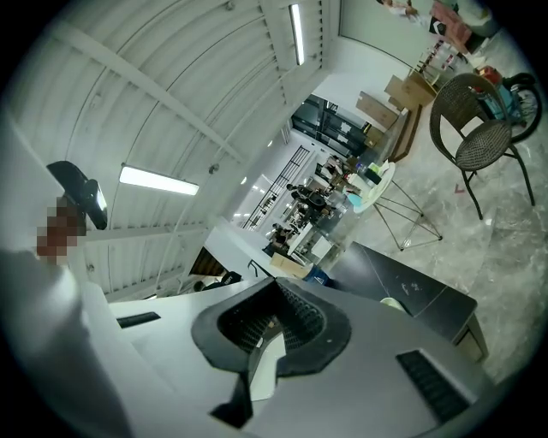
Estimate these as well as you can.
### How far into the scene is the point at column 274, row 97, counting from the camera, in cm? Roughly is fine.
224

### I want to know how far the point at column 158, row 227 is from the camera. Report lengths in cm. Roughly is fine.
192

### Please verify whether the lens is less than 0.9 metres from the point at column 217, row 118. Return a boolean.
false

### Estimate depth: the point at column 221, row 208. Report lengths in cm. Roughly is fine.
309

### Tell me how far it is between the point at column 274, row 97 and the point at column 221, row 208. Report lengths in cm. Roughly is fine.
287

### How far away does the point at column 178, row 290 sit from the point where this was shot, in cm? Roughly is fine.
330

